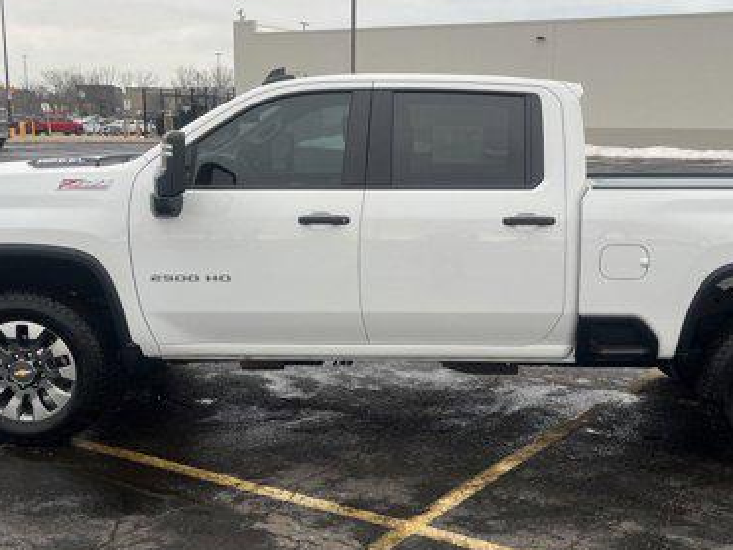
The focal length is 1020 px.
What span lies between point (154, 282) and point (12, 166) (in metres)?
1.08

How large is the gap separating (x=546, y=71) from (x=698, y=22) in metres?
7.89

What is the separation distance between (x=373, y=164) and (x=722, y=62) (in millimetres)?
44448

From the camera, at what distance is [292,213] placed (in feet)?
17.8

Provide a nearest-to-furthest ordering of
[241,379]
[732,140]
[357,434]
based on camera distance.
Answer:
1. [357,434]
2. [241,379]
3. [732,140]

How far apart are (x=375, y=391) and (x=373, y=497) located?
6.56 ft

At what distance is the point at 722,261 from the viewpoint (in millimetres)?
5213

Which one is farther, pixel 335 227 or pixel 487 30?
pixel 487 30

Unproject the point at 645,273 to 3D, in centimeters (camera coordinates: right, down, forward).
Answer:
(147, -1, 527)

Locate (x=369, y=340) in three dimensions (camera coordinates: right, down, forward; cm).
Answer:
(2, 36, 558)

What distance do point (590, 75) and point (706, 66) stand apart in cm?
583

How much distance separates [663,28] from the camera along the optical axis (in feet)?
154

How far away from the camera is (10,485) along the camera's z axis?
535 centimetres

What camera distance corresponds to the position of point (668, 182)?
6075 mm

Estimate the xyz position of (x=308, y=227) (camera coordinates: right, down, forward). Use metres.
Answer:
(-0.30, -0.25, 5.42)

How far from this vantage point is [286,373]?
24.8ft

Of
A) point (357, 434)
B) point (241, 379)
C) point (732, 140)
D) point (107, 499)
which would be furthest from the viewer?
point (732, 140)

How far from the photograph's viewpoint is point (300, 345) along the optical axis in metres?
5.62

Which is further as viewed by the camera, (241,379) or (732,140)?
(732,140)

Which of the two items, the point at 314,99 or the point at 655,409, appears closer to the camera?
the point at 314,99

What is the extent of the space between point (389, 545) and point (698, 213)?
234cm

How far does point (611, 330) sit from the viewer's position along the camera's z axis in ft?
17.6

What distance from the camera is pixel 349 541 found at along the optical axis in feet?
15.0
